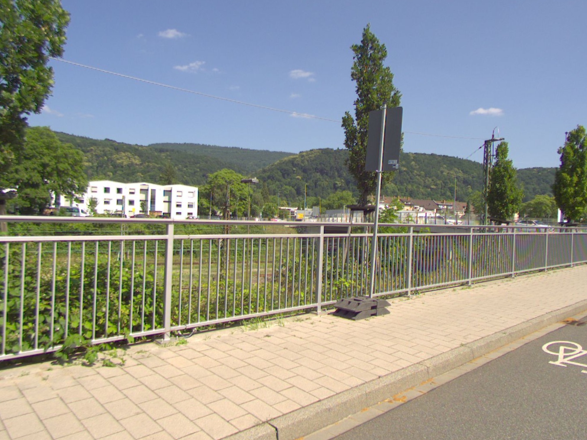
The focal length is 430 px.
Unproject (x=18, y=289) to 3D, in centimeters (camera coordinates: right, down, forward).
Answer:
(-299, 72, 456)

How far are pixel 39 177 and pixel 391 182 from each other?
73518 millimetres

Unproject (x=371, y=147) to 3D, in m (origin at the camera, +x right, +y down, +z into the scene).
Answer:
(1.19, -1.08, 6.68)

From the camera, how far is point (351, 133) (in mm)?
9332

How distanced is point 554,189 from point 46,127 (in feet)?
256

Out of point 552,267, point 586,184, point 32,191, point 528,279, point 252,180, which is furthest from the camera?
point 32,191

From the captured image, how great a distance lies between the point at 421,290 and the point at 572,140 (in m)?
15.3

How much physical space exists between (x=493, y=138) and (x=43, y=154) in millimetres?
68548

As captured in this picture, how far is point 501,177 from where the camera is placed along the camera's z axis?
14206 millimetres

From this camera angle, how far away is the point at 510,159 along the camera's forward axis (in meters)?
14.1

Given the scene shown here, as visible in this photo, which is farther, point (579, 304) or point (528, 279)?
point (528, 279)

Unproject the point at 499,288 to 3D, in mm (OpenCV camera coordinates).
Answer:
(4341, 1398, 9268)

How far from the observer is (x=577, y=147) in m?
19.0

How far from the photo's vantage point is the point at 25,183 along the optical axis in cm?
6847

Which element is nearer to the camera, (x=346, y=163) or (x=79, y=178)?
(x=346, y=163)

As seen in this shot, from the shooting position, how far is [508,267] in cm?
1118

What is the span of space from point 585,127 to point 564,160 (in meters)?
1.50

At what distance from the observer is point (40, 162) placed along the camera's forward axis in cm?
6881

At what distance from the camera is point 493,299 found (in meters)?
7.91

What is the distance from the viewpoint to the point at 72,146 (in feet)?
249

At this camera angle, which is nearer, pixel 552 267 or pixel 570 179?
pixel 552 267

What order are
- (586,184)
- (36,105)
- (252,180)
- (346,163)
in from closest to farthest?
1. (36,105)
2. (346,163)
3. (586,184)
4. (252,180)

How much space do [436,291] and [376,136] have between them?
3.63 meters
